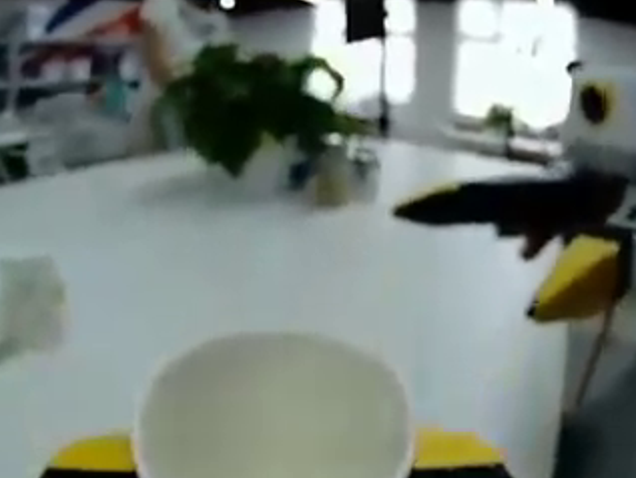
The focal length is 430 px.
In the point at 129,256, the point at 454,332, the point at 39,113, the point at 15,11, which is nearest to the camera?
the point at 454,332

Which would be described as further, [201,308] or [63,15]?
[63,15]

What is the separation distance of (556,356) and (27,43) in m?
5.558

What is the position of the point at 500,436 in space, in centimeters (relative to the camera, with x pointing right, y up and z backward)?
(13.1, -13.4, -25.6)

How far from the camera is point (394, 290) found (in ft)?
1.554

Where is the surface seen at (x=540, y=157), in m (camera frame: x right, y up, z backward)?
(1.651, 0.595, -2.811)

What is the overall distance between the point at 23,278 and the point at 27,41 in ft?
17.384

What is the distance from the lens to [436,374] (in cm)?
32.6

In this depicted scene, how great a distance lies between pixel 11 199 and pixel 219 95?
54.0 centimetres

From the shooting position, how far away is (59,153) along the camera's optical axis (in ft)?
7.690

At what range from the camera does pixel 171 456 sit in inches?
3.06

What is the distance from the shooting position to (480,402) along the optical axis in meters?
0.292

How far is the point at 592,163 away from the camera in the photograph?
0.220 meters

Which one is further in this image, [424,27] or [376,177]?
[424,27]

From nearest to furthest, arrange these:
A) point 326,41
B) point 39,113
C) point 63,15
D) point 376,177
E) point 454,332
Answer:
1. point 454,332
2. point 376,177
3. point 39,113
4. point 63,15
5. point 326,41

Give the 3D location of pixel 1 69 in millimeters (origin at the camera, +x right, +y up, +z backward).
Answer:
(-3529, 2004, -3603)

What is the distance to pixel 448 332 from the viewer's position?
0.388m

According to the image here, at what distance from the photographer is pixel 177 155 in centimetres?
137.0

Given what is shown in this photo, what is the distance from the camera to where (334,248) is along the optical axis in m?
0.586

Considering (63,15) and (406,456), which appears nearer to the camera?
(406,456)

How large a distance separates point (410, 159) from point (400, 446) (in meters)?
1.466

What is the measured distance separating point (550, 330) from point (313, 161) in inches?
20.62

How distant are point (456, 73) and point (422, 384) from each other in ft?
17.330
